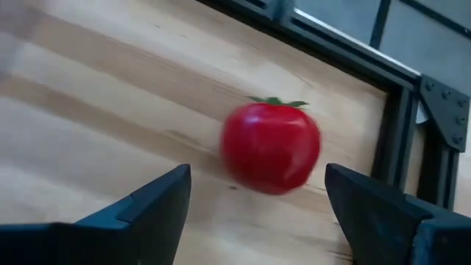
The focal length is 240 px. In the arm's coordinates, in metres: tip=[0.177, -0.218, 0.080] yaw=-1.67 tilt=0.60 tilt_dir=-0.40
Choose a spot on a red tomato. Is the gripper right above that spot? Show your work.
Red tomato: pixel (271, 146)
Going straight down, the gripper lands at: (240, 177)
Offset right in the image ≈ 0.017 m
Offset up in the image ≈ 0.019 m
Image right, in the arm's axes = (cos(yaw), sin(yaw)) = (cos(-1.67), sin(-1.67)) = (-0.099, -0.995)
Image up, in the arm's axes = (-sin(yaw), cos(yaw)) = (0.995, -0.099)
Move = offset right · image right + offset up · image up = 0.017 · (-0.099, -0.995) + 0.019 · (0.995, -0.099) = (0.017, -0.019) m
Target = tip + move = (0.177, -0.218) + (0.017, -0.019) = (0.194, -0.237) m
Length of the move = √(0.017² + (-0.019)²) = 0.025 m
Lined up (within 0.02 m)? 0.025 ≥ 0.02, so no
